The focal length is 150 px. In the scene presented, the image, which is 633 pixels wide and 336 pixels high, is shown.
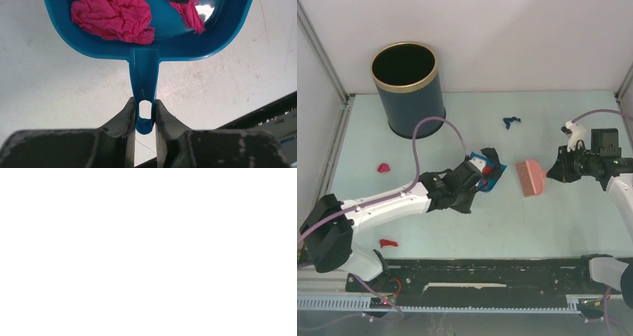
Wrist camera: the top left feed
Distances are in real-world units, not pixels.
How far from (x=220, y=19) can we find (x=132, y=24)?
2.39 inches

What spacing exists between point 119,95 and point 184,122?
0.392 ft

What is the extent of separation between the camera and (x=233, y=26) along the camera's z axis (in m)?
0.089

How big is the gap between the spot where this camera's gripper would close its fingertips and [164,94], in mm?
89

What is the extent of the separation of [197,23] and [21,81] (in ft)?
0.812

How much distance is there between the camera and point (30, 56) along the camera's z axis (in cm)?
20.5

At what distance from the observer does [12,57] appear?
0.668ft

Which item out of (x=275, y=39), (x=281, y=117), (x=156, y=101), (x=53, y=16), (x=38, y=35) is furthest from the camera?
(x=281, y=117)

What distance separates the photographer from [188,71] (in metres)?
0.226

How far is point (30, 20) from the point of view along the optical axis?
19.1cm

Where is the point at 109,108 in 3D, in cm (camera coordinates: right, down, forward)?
(-6.2, 3.8, 23.7)

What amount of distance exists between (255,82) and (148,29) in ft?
0.706

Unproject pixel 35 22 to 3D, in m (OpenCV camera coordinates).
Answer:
(-0.147, -0.080, 0.192)

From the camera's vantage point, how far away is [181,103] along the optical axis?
24.2cm

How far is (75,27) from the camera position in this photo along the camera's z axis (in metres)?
0.103

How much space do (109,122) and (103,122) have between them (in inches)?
6.70

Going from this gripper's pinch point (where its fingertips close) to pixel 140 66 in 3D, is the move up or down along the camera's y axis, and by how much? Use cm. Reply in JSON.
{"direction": "up", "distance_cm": 3.1}

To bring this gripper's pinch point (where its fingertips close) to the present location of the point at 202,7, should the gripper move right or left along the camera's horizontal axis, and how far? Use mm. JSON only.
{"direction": "right", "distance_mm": 38}

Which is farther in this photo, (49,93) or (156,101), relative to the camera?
(49,93)

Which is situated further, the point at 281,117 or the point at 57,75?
the point at 281,117

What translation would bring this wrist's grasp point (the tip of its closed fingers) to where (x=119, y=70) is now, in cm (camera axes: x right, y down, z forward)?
(-4.3, -3.8, 6.9)

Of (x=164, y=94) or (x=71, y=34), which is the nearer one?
(x=71, y=34)

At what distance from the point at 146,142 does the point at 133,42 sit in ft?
0.654

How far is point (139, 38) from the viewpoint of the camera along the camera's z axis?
0.364 ft

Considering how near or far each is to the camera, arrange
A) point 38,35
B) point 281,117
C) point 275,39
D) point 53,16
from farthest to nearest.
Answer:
point 281,117, point 275,39, point 38,35, point 53,16

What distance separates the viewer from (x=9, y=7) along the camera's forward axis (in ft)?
0.608

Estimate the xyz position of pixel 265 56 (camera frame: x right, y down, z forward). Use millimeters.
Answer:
(177, -43, 225)
